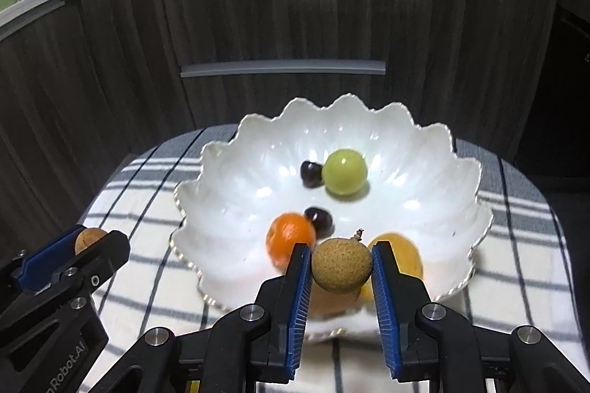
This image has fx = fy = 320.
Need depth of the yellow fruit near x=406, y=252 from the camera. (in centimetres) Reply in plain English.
Looks like 24.4 cm.

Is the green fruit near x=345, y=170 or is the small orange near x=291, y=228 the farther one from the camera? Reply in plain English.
It's the green fruit.

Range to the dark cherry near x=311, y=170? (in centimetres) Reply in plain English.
34.6 cm from the camera.

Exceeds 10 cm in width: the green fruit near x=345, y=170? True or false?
False.

